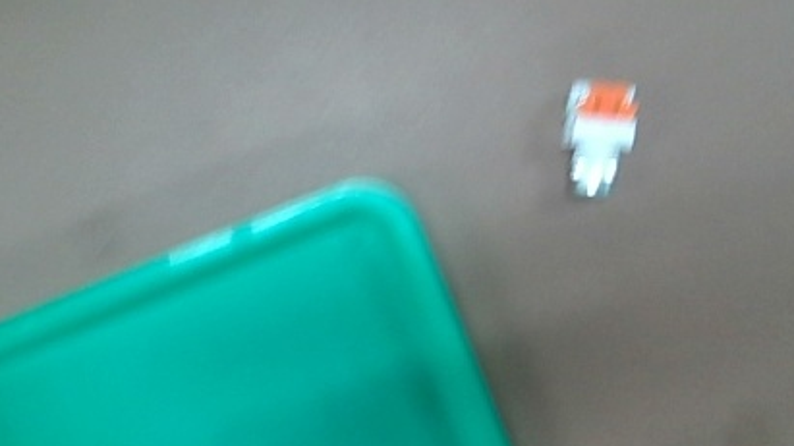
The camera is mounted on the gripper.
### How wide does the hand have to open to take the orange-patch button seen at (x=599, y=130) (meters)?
0.042

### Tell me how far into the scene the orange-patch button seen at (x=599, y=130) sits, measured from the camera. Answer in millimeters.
450

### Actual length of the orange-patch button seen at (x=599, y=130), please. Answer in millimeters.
70

